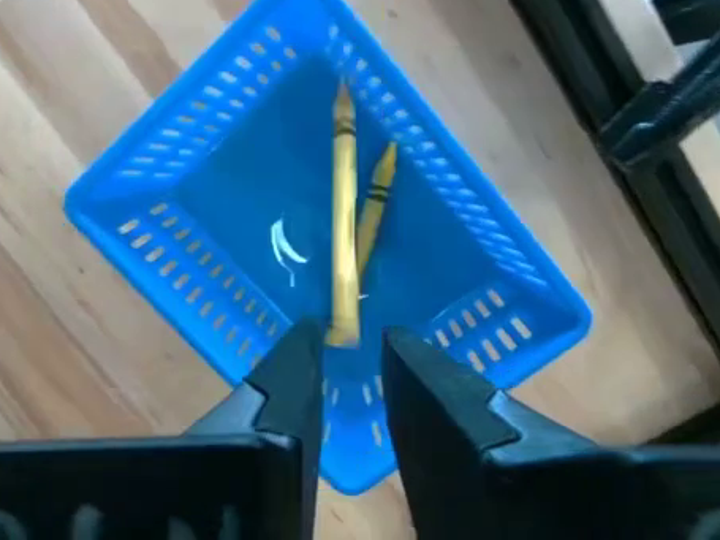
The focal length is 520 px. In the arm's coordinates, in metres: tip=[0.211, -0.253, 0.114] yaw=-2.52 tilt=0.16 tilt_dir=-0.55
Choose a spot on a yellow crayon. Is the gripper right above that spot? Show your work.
Yellow crayon: at (342, 208)
Going straight down, the gripper lands at: (357, 251)
Offset right in the picture ≈ -0.006 m
Offset up in the picture ≈ 0.017 m
Picture right, in the arm's axes = (cos(yaw), sin(yaw)) = (cos(-2.52), sin(-2.52)) = (-0.813, -0.582)
Picture up, in the arm's axes = (-sin(yaw), cos(yaw)) = (0.582, -0.813)
Move = offset right × picture right + offset up × picture up = -0.006 × (-0.813, -0.582) + 0.017 × (0.582, -0.813) = (0.015, -0.010) m
Goal = tip + move = (0.211, -0.253) + (0.015, -0.010) = (0.226, -0.263) m
Length of the move = √(0.015² + (-0.010)²) = 0.018 m
Lined up (within 0.02 m)? 0.018 < 0.02, so yes
